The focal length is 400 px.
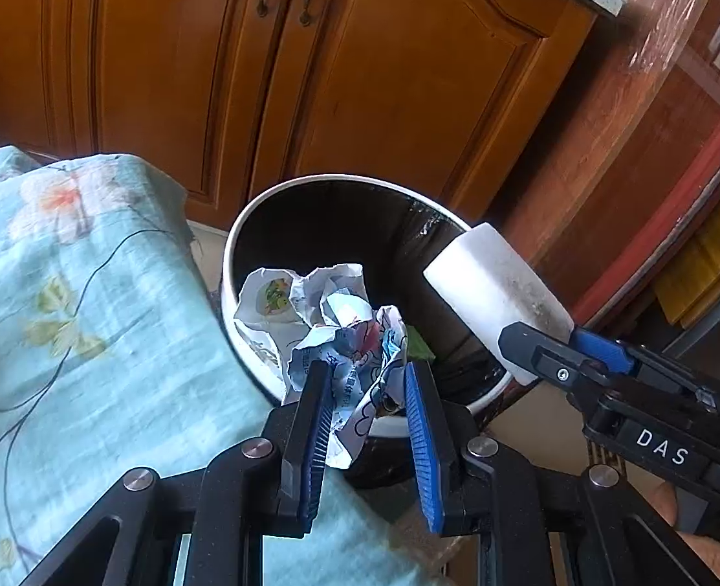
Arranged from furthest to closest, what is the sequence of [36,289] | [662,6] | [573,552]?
[662,6], [36,289], [573,552]

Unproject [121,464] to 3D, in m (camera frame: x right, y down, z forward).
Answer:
(-0.104, 0.077, 0.147)

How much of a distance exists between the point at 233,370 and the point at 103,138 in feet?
2.19

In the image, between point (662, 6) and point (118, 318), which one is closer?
point (118, 318)

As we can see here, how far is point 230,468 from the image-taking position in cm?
7.7

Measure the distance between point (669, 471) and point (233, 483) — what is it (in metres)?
0.15

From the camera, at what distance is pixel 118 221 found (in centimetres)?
24.0

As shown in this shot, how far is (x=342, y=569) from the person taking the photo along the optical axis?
0.15 metres

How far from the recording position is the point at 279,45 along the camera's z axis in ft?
1.70

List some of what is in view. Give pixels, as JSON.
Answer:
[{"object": "bin", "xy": [260, 215]}]

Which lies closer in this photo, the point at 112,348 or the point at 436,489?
the point at 436,489

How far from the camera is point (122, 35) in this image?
0.48m

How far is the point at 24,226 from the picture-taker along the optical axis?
20.5 centimetres

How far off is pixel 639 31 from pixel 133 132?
0.91m

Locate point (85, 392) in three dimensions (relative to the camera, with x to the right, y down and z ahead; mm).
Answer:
(-132, 50, 161)

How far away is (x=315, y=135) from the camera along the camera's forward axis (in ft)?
2.07

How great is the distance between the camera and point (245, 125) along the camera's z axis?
616 millimetres

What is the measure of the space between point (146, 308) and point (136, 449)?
8.1 centimetres
